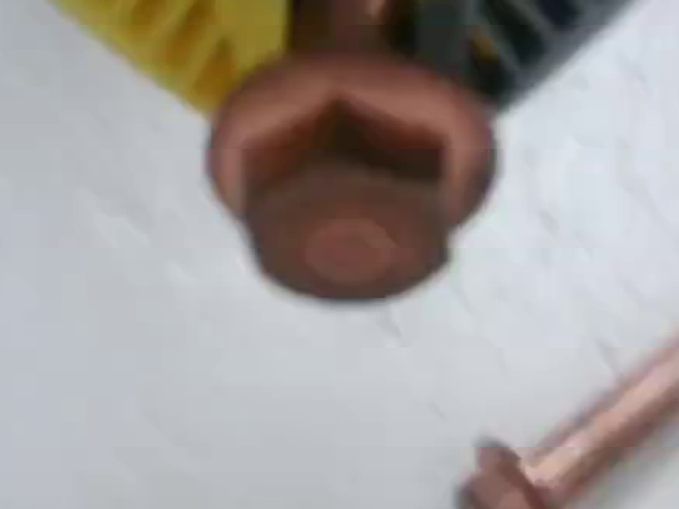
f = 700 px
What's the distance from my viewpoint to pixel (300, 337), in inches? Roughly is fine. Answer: about 9 inches
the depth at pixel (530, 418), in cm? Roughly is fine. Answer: about 22 centimetres
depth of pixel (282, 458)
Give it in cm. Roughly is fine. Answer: about 23 centimetres
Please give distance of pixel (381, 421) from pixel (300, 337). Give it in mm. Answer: about 38 millimetres
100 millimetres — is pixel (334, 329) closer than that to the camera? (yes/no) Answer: no
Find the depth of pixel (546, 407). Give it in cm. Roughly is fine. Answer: about 21 centimetres
